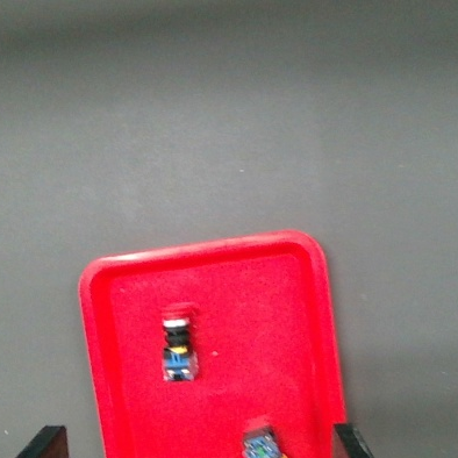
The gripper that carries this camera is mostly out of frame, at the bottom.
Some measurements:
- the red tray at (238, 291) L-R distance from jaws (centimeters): right: 1.9
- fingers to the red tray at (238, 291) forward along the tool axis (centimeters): 33.6
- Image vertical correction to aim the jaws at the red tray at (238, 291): up
